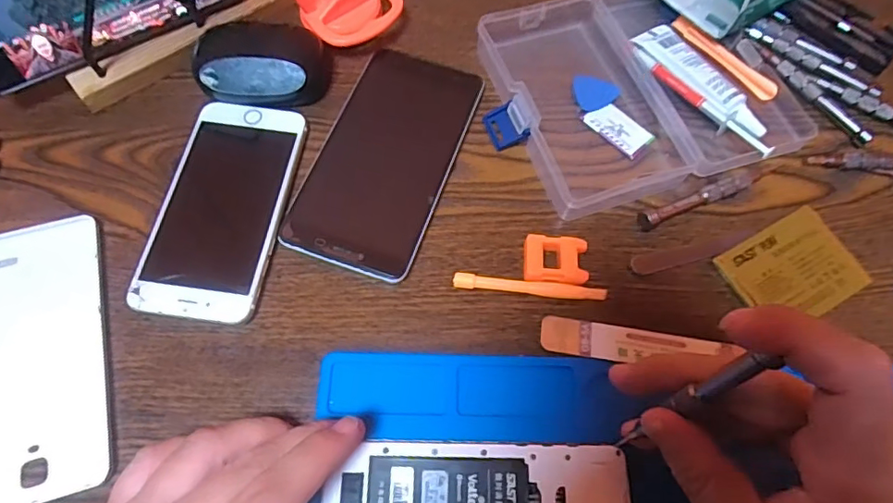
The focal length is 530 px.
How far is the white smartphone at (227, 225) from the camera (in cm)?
30.2
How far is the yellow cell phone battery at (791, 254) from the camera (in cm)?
30.1
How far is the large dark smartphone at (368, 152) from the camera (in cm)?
31.8
